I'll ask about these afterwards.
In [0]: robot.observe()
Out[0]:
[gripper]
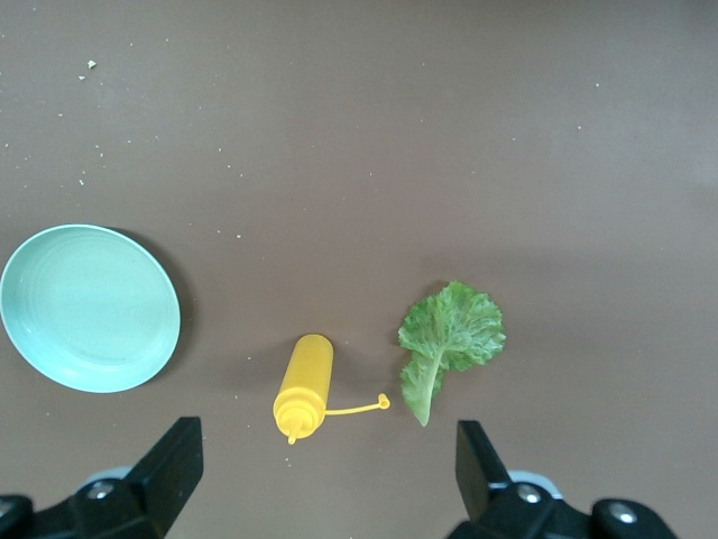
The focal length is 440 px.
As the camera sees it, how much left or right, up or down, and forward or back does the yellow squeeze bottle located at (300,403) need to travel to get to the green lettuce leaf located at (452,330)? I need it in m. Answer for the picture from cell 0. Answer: right 0.16; up 0.05; forward 0.12
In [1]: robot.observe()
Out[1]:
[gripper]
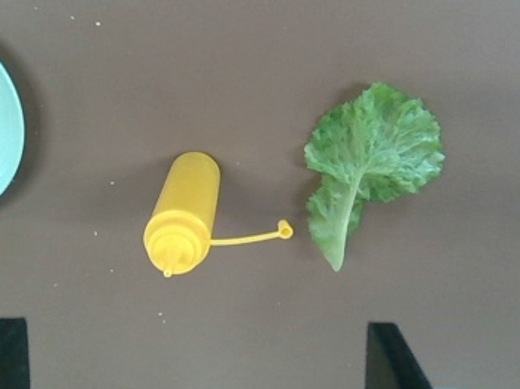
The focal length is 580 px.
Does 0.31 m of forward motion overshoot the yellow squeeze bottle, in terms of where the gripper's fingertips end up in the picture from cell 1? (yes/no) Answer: yes
